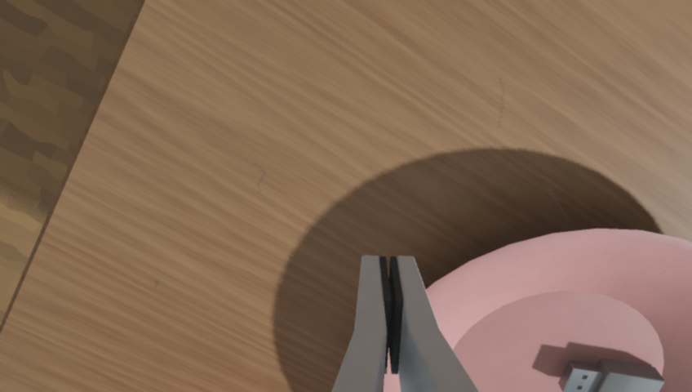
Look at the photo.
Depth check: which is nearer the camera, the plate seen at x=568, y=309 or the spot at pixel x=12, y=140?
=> plate seen at x=568, y=309
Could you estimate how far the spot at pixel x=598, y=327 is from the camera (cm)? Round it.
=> 18
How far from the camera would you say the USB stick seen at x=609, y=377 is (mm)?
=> 183
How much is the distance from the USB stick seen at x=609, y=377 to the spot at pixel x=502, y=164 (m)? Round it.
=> 0.09
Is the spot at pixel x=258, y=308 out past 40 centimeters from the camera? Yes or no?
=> no
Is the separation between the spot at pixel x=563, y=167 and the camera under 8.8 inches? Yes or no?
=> yes
